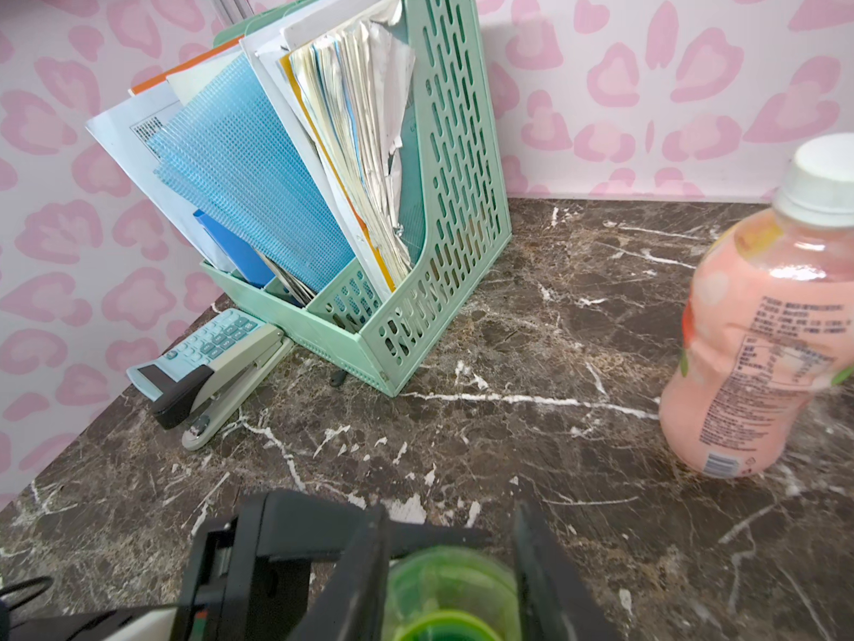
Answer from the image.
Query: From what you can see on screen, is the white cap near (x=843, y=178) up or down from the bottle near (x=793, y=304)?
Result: up
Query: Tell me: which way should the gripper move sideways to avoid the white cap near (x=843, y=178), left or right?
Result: left
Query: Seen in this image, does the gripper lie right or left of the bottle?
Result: left
